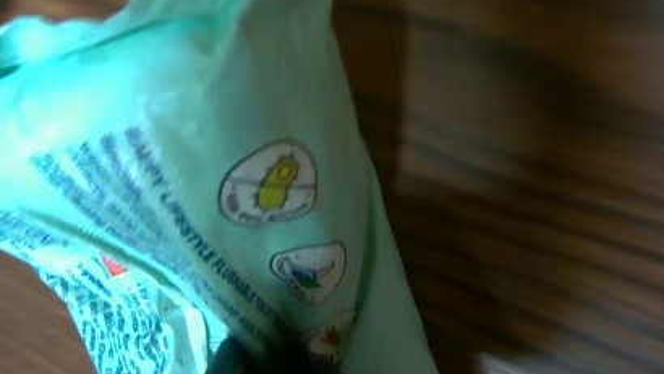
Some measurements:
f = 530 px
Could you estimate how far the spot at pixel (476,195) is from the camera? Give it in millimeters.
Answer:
91 mm
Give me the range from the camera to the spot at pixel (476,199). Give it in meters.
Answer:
0.091 m
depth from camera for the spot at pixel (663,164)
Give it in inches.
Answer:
3.2 in
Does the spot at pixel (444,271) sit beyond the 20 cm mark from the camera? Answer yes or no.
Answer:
no
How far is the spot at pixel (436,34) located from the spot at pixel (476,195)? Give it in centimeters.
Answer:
2.7 cm
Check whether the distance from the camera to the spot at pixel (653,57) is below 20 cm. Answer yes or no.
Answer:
yes
